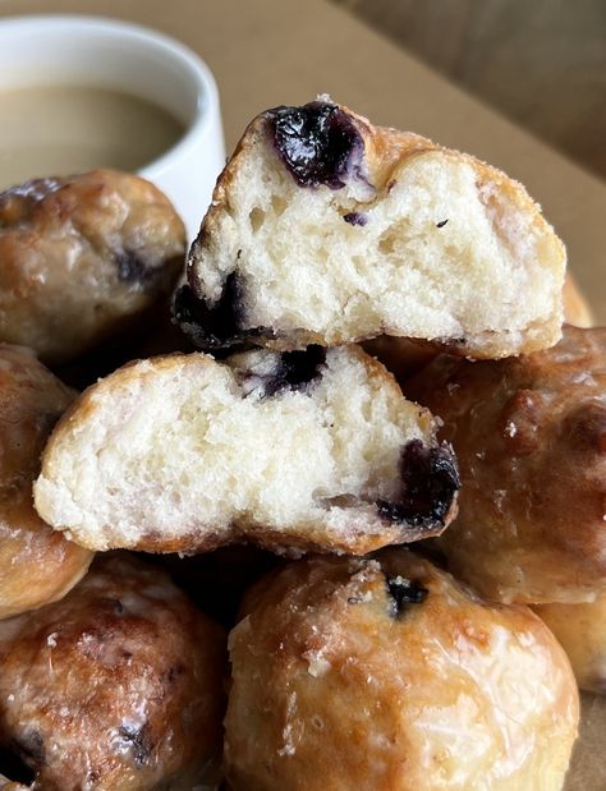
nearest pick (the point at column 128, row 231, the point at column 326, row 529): the point at column 326, row 529
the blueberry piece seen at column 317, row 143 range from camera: 7 in
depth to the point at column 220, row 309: 7 in
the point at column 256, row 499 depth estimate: 7 in
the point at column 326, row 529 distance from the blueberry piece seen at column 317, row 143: 2 in
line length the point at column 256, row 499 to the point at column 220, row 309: 1 in
